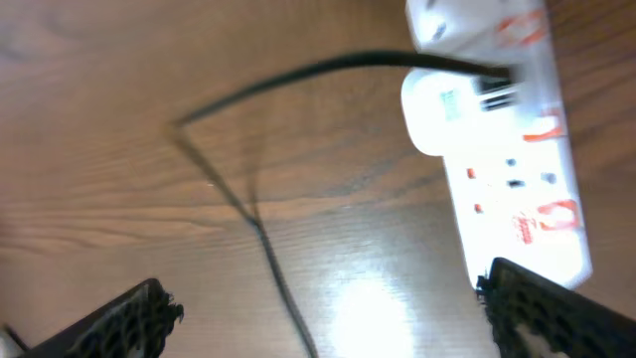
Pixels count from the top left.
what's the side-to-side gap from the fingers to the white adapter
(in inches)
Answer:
Right by 3.4 inches
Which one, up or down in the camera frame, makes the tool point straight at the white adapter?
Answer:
Up
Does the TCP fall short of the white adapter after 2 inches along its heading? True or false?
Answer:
True
